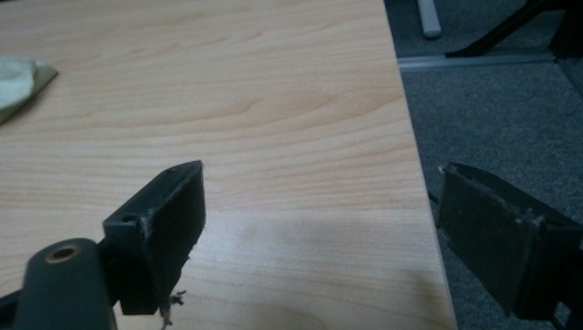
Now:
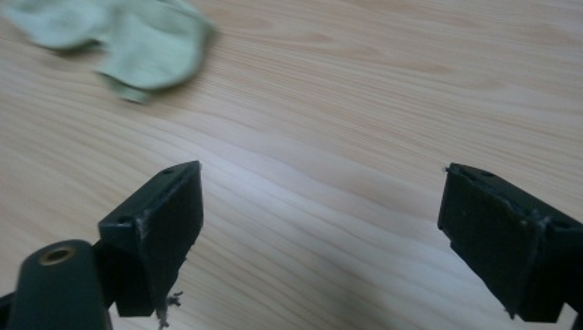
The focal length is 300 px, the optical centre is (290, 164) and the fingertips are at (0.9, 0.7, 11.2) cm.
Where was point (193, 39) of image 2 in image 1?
[26, 75]
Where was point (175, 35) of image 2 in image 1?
[12, 78]
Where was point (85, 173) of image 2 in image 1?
out of view
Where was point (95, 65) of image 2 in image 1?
out of view
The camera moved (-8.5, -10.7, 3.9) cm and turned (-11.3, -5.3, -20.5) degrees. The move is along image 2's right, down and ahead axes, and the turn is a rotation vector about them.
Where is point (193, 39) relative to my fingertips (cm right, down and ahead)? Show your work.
In image 1: (26, 75)
Lens distortion: small
With the camera's turn undone = (26, 75) rotated by (11.3, 5.3, 20.5) degrees = (104, -73)
Shift in y = -73 - 39 = -112 px
Pixels from centre = -73 - 164 = -237 px
Depth = (focal length × move down - pixels from centre × move ahead) / shift = (300 × (-10.7) - (-237) × 3.9) / (-112) = (-3210 - (-924.3)) / (-112) = -2285.7 / (-112) = 20.4 cm
Right of the camera = (x - centre x) × depth / focal length = (193 - 290) × 20.4 / 300 = -6.6 cm
Down from the camera = (y - centre y) × depth / focal length = (39 - 164) × 20.4 / 300 = -8.5 cm
Offset = (right, down, depth) - fingertips = (-6.6, -8.5, 20.4) - (0.9, 0.7, 11.2) = (-7.5, -9.2, 9.2) cm
If I closed now, would that point be between the fingertips? no
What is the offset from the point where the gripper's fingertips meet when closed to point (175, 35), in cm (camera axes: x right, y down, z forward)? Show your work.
In image 1: (12, 78)
Lens distortion: small
With the camera's turn undone = (12, 78) rotated by (11.3, 5.3, 20.5) degrees = (91, -74)
Shift in y = -74 - 35 = -109 px
Pixels from centre = -74 - 164 = -238 px
Depth = (focal length × move down - pixels from centre × move ahead) / shift = (300 × (-10.7) - (-238) × 3.9) / (-109) = (-3210 - (-928.2)) / (-109) = -2281.8 / (-109) = 20.9 cm
Right of the camera = (x - centre x) × depth / focal length = (175 - 290) × 20.9 / 300 = -8.0 cm
Down from the camera = (y - centre y) × depth / focal length = (35 - 164) × 20.9 / 300 = -9.0 cm
Offset = (right, down, depth) - fingertips = (-8.0, -9.0, 20.9) - (0.9, 0.7, 11.2) = (-8.9, -9.7, 9.7) cm
If I closed now, would that point be between the fingertips? no
